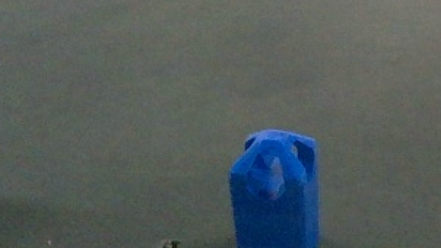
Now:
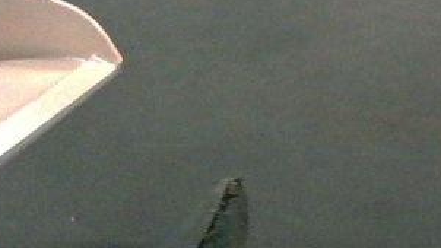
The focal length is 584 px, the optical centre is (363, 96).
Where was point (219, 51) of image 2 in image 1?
[222, 86]
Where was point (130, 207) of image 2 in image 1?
[112, 235]
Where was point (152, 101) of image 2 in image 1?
[148, 129]
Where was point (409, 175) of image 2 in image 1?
[410, 221]
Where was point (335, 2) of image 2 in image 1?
[343, 46]
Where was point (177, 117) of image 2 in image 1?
[172, 147]
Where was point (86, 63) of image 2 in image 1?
moved
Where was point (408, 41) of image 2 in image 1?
[415, 88]
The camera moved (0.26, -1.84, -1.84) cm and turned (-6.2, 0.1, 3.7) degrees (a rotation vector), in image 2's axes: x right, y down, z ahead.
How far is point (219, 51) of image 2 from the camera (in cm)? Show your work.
Same point in image 1: (222, 86)
Lens distortion: small
With the camera's turn undone = (222, 86) rotated by (6.2, -0.1, -3.7) degrees = (218, 32)
Shift in y = 32 - 51 = -19 px
Pixels from centre = 32 - 96 = -64 px
Depth = (focal length · move down - pixels from centre · move ahead) / shift = (584 · (-1.84) - (-64) · (-1.84)) / (-19) = (-1074.56 - 117.76) / (-19) = -1192.32 / (-19) = 62.8 cm
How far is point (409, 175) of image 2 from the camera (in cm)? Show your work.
Same point in image 1: (410, 221)
Lens distortion: small
With the camera's turn undone = (410, 221) rotated by (6.2, -0.1, -3.7) degrees = (414, 153)
Shift in y = 153 - 175 = -22 px
Pixels from centre = 153 - 96 = 57 px
Depth = (focal length · move down - pixels from centre · move ahead) / shift = (584 · (-1.84) - 57 · (-1.84)) / (-22) = (-1074.56 - (-104.88)) / (-22) = -969.68 / (-22) = 44.1 cm
